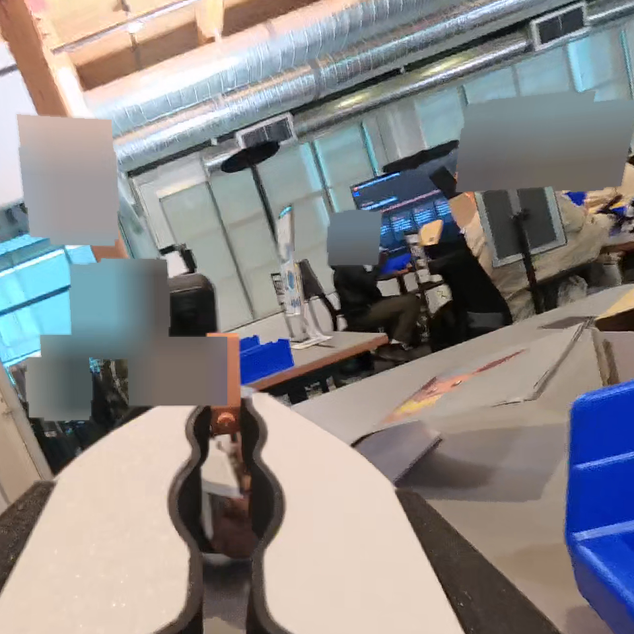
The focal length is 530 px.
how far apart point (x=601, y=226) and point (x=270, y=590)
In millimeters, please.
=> That's roughly 2750 mm.
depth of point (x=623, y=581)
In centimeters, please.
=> Around 17.5 cm.
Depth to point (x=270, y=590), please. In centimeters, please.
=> Roughly 6.9 cm.
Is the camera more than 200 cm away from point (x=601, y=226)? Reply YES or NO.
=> YES
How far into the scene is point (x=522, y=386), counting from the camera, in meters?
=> About 0.349 m from the camera.
